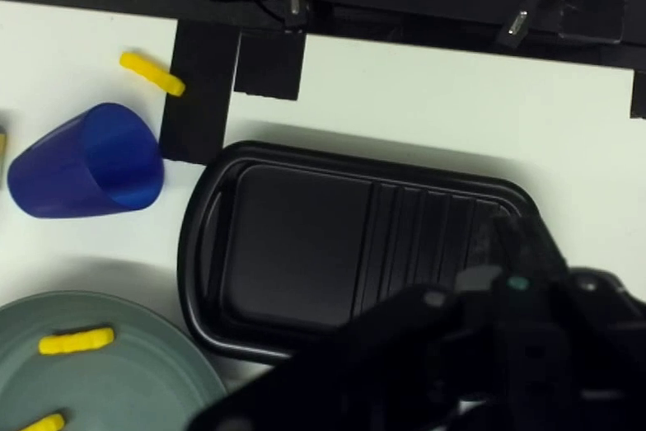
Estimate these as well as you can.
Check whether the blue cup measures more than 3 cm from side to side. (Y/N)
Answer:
Y
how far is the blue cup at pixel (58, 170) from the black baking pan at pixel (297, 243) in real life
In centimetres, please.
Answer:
16.5
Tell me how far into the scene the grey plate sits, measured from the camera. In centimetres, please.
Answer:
45.3
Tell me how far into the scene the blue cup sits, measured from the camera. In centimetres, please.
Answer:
40.1
